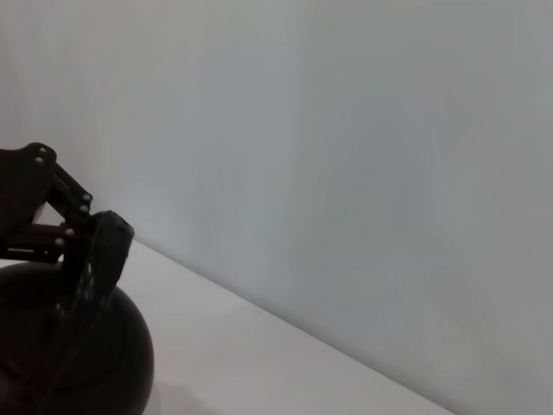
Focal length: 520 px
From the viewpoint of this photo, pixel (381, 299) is 43.1 cm away.
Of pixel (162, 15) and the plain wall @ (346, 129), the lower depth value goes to the plain wall @ (346, 129).
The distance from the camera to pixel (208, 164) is 55.9 cm.
